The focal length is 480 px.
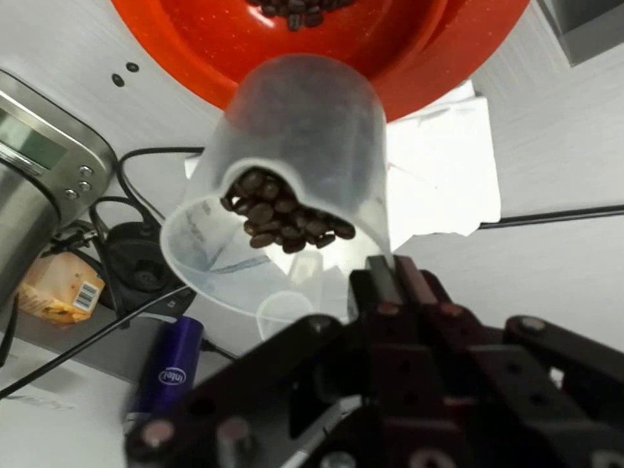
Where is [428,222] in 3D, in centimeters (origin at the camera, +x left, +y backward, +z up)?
(-11.3, -47.0, 1.1)

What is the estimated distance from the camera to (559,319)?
67.7 cm

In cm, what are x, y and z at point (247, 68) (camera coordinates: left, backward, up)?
(4.2, -30.7, 10.7)

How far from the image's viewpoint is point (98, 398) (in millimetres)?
691

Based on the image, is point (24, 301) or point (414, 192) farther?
point (24, 301)

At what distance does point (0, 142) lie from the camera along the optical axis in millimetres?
420

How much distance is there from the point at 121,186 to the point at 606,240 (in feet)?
1.68

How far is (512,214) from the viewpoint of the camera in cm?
49.5

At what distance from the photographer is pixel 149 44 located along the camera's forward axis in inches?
12.83

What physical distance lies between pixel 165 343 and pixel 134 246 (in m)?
0.23

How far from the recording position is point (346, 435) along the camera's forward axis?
0.09m

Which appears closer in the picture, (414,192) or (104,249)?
(414,192)

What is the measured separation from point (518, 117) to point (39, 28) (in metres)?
0.38

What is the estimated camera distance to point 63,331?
67.0cm

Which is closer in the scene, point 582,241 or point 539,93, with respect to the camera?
point 539,93

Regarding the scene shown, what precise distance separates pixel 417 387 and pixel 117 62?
1.196 feet

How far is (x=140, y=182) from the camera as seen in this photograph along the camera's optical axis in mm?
486
